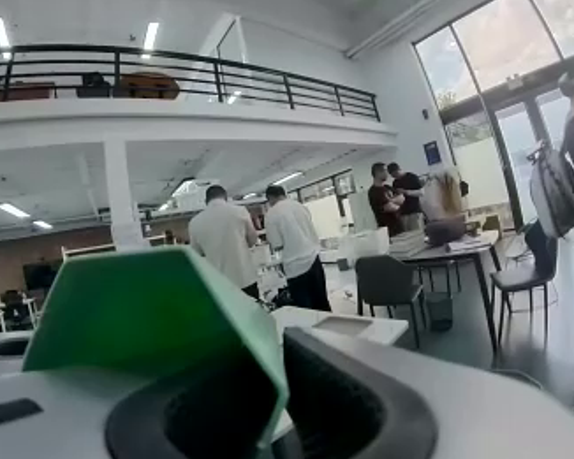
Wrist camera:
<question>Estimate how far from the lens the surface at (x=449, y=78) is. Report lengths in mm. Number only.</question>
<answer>4253</answer>
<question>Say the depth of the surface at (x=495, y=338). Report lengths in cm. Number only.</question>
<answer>149.6</answer>
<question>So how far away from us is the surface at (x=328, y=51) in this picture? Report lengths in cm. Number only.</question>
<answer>493.7</answer>
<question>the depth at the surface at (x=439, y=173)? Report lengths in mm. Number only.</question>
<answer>4553</answer>
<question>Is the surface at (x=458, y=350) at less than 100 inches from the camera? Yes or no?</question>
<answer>Yes</answer>
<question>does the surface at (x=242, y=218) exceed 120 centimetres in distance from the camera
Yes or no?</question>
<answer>Yes</answer>
